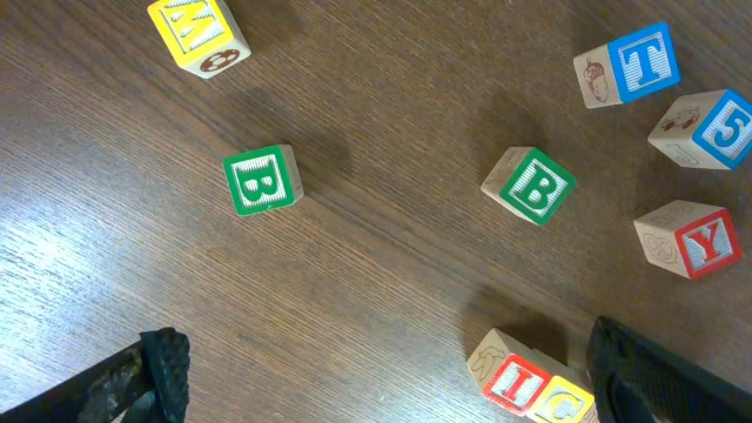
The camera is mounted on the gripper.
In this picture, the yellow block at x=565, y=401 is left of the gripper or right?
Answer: Right, as far as I can tell.
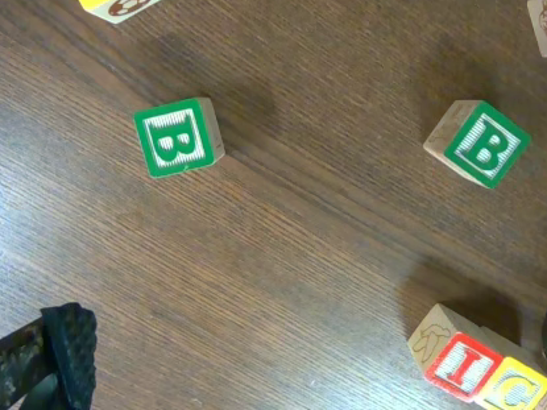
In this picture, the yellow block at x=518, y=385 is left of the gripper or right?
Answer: Right, as far as I can tell.
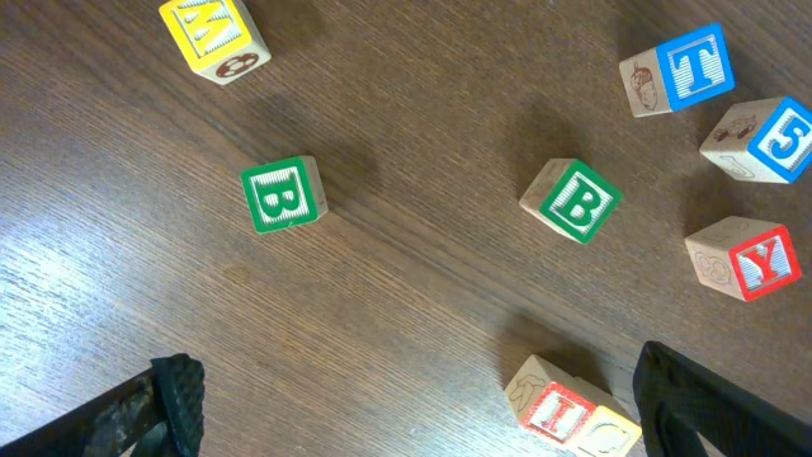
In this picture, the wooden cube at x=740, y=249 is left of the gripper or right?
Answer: Right, as far as I can tell.
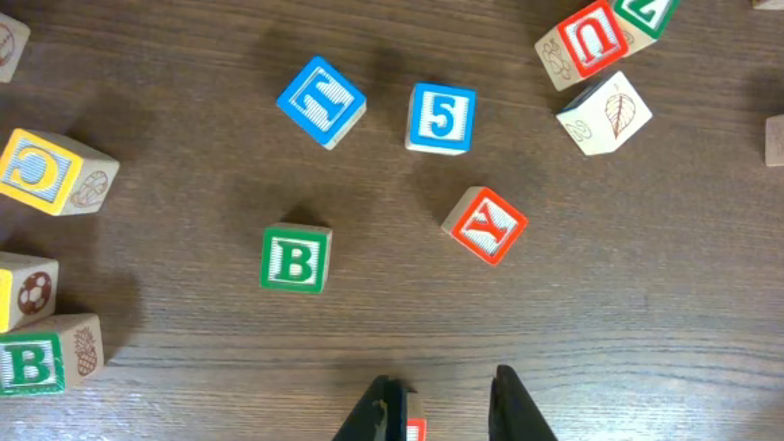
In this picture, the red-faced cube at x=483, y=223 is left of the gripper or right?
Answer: Right, as far as I can tell.
